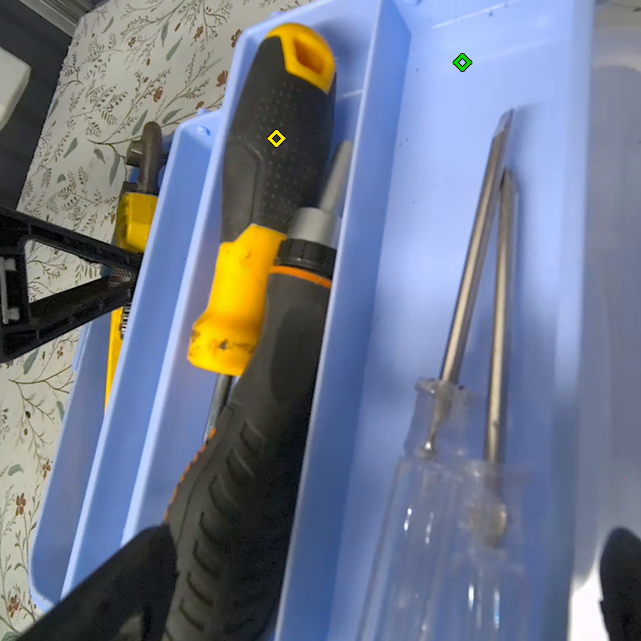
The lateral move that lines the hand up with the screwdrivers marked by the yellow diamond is 37 mm to the left.
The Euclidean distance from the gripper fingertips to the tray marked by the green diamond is 156 mm.
